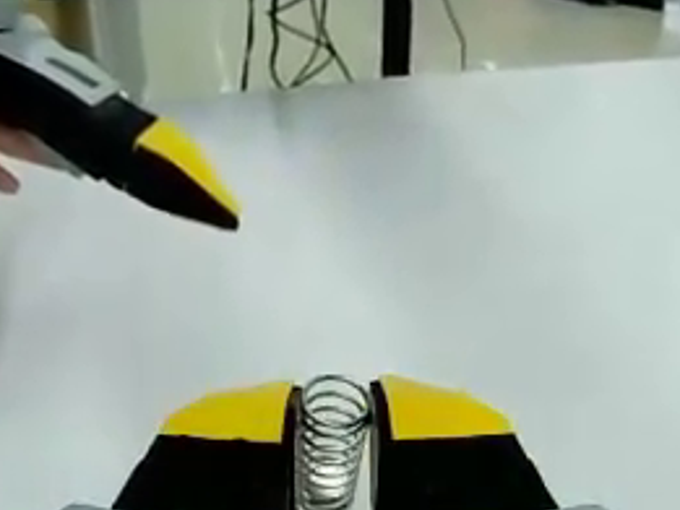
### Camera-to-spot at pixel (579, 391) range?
The distance between the camera and the spot at pixel (579, 391) comes out to 9.0 in.

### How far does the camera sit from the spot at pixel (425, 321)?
The spot at pixel (425, 321) lies at roughly 10.6 in from the camera.

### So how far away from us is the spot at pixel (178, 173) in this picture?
The camera is separated from the spot at pixel (178, 173) by 7.4 in.

